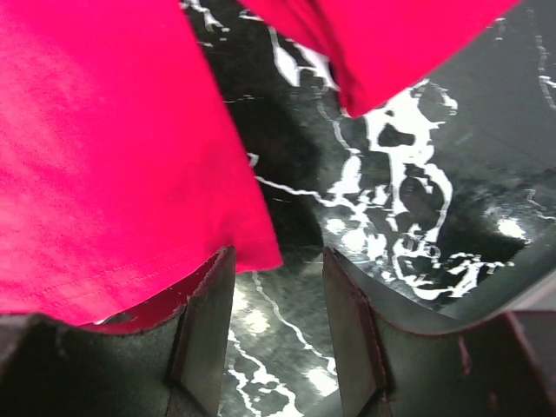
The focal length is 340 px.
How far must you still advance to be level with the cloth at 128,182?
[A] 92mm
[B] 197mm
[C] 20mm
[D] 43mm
C
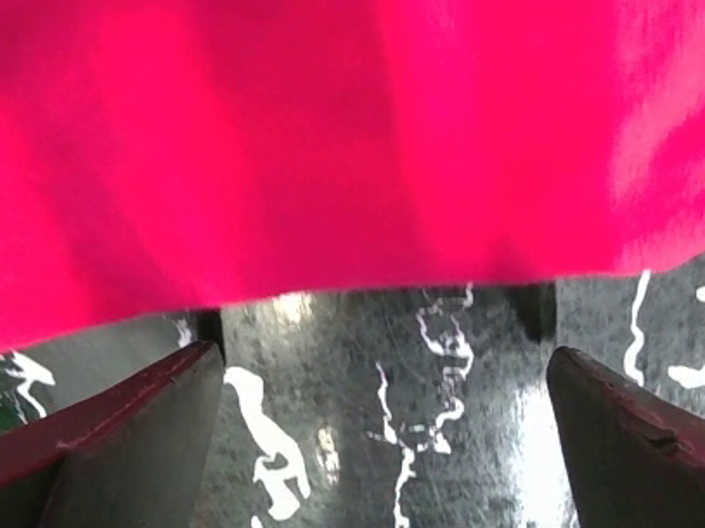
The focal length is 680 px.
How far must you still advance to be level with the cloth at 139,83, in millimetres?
13mm
